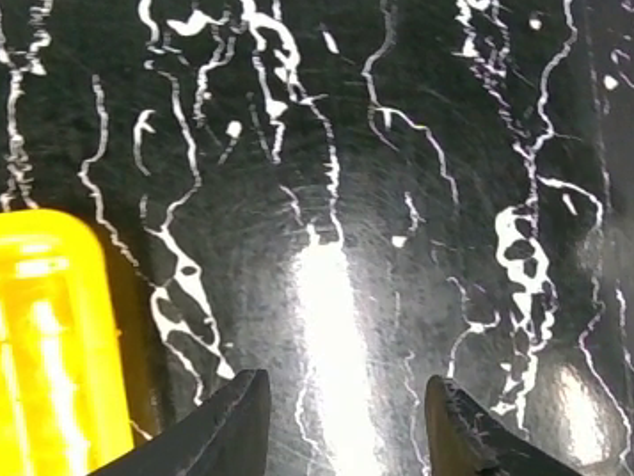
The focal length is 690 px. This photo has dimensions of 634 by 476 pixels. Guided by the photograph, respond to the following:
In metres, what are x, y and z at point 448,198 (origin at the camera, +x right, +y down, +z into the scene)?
(0.063, -0.019, 0.331)

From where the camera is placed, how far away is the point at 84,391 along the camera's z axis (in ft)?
0.98

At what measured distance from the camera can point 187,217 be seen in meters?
0.31

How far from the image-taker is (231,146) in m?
0.32

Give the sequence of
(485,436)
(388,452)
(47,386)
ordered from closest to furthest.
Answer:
(485,436)
(47,386)
(388,452)

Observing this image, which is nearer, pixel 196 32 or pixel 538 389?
pixel 196 32

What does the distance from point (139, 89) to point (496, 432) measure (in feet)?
0.81

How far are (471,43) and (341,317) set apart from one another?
0.14 m

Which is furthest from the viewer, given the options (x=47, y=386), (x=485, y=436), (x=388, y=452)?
(x=388, y=452)

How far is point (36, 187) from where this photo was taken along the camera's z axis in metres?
0.30

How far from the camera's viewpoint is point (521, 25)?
0.34 metres

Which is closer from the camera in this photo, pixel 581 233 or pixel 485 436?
pixel 485 436

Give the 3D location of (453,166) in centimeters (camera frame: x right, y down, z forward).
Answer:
(6.6, -3.4, 33.2)

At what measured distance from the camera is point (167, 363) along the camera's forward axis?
1.008ft

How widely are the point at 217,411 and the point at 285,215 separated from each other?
0.21 meters

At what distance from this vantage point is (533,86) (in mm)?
340

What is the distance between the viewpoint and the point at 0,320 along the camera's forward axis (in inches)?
11.62

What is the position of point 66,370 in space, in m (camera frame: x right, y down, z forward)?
(-0.107, 0.057, 0.299)

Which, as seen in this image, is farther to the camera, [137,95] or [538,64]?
[538,64]

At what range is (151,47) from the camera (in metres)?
0.31

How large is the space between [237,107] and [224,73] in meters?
0.01

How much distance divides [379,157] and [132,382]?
15.1cm

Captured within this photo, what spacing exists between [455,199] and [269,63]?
107 mm
